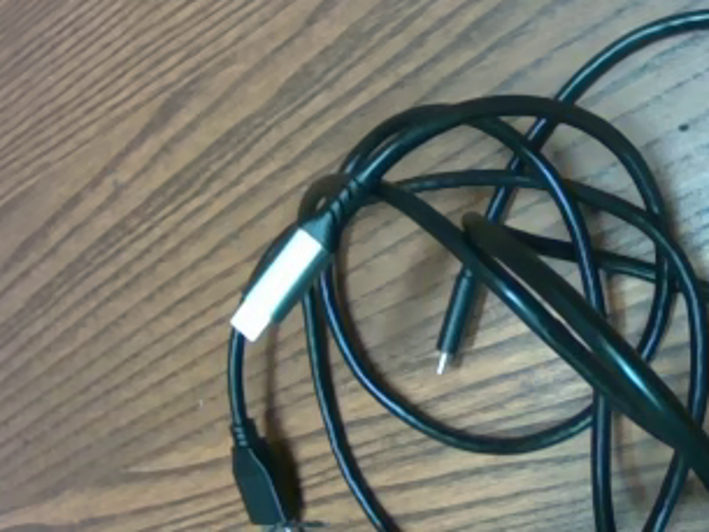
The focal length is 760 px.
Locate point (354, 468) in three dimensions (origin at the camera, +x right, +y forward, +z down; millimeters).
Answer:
(1, 243, 65)

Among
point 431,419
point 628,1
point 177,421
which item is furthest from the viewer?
point 177,421

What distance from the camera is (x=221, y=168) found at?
0.899 feet

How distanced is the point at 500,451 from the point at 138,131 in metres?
0.178

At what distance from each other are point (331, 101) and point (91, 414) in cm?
15.7

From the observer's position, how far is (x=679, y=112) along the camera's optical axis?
18.8cm

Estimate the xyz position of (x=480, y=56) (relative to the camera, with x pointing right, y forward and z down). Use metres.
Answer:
(0.037, 0.220, -0.061)

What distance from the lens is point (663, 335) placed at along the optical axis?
0.190 m

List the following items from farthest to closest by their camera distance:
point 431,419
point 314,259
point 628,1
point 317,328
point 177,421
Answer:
point 177,421 → point 317,328 → point 431,419 → point 628,1 → point 314,259

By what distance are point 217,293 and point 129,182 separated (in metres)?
0.058

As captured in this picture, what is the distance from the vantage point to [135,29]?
0.297 metres

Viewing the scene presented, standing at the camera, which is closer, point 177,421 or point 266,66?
point 266,66

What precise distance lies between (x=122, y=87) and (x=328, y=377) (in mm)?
137

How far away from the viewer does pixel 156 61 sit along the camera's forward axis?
0.291m

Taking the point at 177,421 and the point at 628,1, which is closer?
the point at 628,1

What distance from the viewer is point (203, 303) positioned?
27.9cm

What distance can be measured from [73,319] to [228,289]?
79 millimetres

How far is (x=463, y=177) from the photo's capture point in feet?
0.711

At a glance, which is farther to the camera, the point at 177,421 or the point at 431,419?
the point at 177,421

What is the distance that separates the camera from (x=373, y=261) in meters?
0.240

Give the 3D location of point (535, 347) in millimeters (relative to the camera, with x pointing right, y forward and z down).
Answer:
(52, 210, 23)

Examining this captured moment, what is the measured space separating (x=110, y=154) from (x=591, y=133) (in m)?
0.191

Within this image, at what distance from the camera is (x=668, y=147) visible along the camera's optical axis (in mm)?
190
